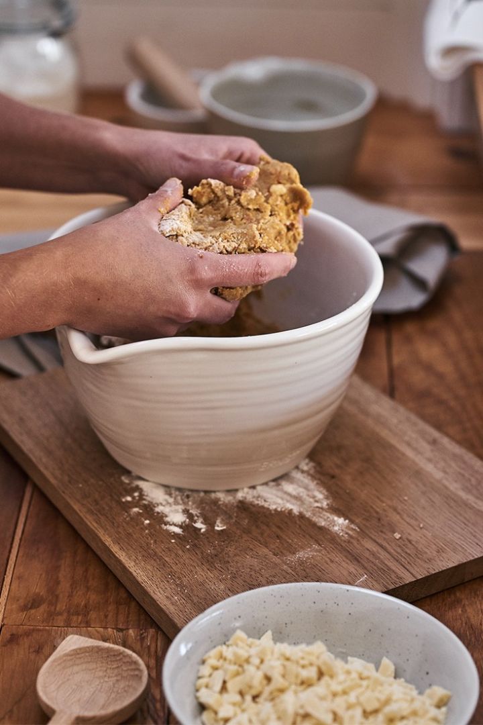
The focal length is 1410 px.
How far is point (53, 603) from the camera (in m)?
0.941
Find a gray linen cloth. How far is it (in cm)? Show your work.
Pixel: (394, 246)
Edge pixels: (312, 186), (437, 286)
Span in pixels = √((437 − 312)² + (286 − 186)²) = 160 px
True span ≈ 14.5 cm
Depth = focal length × true span / span in pixels = 1410 × 14.5 / 160 = 127.8 cm
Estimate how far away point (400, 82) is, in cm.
172.4
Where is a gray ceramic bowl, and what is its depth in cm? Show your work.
Pixel: (292, 111)
Edge pixels: (201, 84), (362, 131)
Span in pixels = √((362 − 201)² + (131 − 84)²) = 168 px
True span ≈ 17.5 cm
Depth = focal length × true span / span in pixels = 1410 × 17.5 / 168 = 146.9 cm
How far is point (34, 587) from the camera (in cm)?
95.4
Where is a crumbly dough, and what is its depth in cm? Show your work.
Pixel: (241, 216)
Edge pixels: (163, 235), (310, 199)
Span in pixels = √((310 − 163)² + (235 − 199)²) = 151 px
True span ≈ 10.6 cm
Depth = focal length × true span / span in pixels = 1410 × 10.6 / 151 = 99.0 cm
